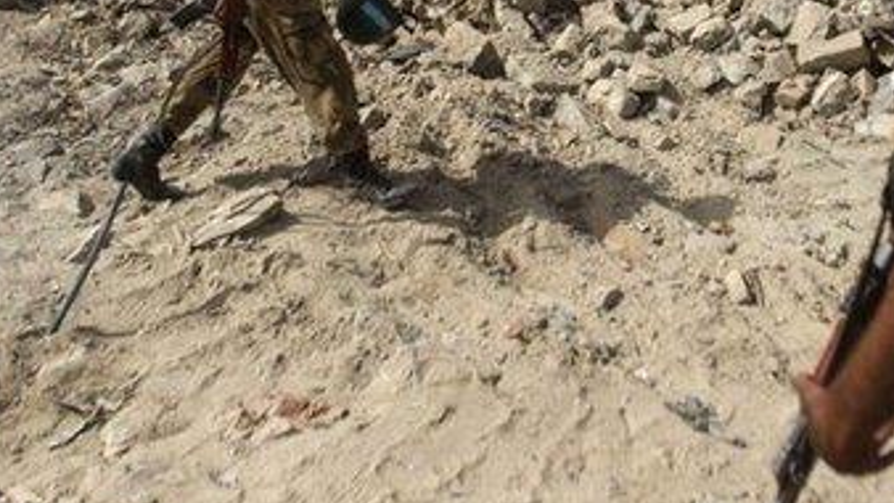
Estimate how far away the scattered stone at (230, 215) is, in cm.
429.7
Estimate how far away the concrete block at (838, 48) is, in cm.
579.3
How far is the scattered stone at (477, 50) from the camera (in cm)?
610.7
